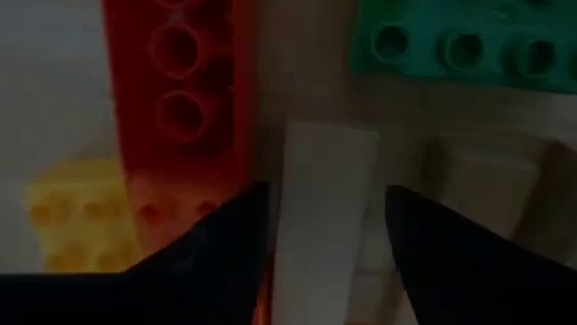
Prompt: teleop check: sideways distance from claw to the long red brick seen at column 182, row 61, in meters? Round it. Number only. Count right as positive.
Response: -0.04

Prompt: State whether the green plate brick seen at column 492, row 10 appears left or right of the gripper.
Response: right

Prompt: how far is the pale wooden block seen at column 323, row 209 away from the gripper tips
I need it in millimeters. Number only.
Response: 6

